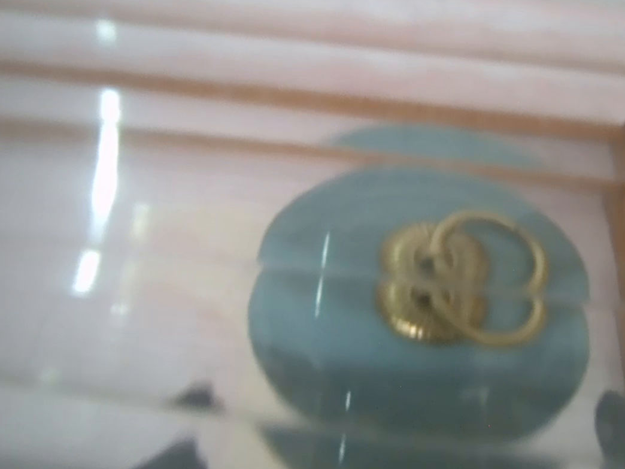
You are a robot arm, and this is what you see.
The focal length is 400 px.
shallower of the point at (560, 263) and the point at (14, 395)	The point at (560, 263)
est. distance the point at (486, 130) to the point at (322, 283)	4.3 inches
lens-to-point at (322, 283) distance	7.4 inches
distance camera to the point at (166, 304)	7.8 inches
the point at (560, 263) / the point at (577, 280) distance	0.4 inches
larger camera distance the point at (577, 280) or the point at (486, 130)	The point at (486, 130)
